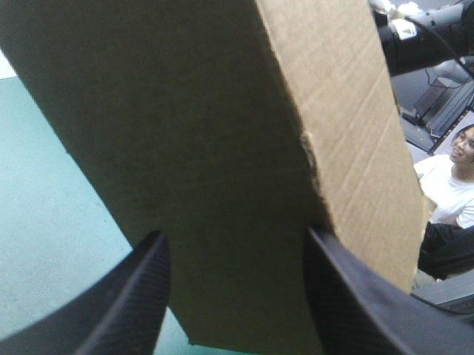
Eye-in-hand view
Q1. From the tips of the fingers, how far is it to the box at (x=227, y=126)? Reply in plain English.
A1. The straight-line distance between the gripper tips and the box at (x=227, y=126) is 4.3 centimeters.

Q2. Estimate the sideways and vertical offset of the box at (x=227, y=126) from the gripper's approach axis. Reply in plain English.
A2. To line the gripper up with the box at (x=227, y=126) in its own frame, it should move 0.4 centimeters left and 4.0 centimeters up.

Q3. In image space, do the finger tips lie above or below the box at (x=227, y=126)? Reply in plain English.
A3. The finger tips appear below the box at (x=227, y=126) in the image.

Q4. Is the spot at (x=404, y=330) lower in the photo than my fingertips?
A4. Yes.

